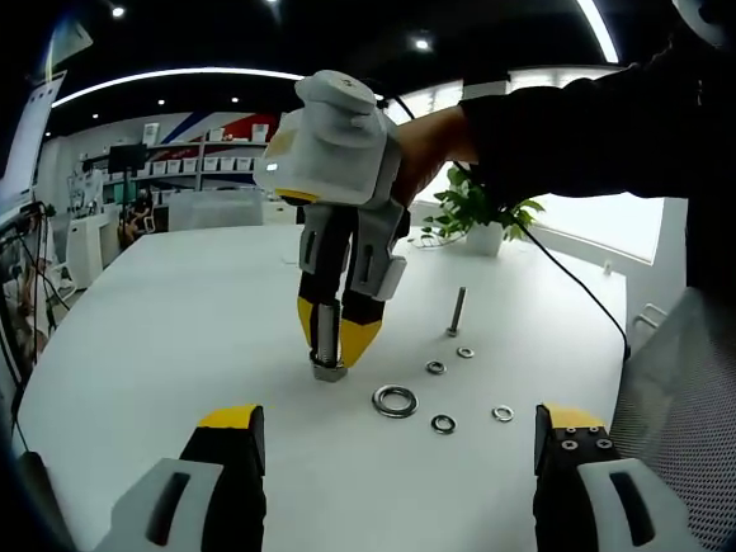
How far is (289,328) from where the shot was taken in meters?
0.295

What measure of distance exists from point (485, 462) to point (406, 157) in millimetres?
215

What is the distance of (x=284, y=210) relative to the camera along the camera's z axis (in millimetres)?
2915

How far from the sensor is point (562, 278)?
0.765 metres

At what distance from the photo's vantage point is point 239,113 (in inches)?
157.26

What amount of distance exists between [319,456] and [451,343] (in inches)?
8.16

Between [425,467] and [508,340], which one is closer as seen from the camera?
[425,467]

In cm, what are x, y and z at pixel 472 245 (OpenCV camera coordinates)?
(37.1, -11.2, 90.0)

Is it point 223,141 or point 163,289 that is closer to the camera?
point 163,289

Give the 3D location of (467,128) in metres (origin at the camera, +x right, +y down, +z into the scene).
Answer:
(0.075, -0.117, 0.177)

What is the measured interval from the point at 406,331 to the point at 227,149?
5274mm

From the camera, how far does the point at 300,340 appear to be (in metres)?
0.273

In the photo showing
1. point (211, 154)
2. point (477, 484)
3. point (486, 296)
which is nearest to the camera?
point (477, 484)

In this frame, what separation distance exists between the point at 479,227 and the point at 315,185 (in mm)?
829

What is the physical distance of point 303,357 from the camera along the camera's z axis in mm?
244

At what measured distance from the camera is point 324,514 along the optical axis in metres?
0.099

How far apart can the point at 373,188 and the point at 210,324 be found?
254 millimetres

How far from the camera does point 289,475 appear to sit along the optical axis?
4.78 inches

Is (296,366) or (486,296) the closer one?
(296,366)

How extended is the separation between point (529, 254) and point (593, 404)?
3.798 feet

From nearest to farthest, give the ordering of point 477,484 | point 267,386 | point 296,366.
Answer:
1. point 477,484
2. point 267,386
3. point 296,366

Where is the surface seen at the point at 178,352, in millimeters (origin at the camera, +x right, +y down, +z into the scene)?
(-195, 72, 214)

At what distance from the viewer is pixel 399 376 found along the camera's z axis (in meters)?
0.229
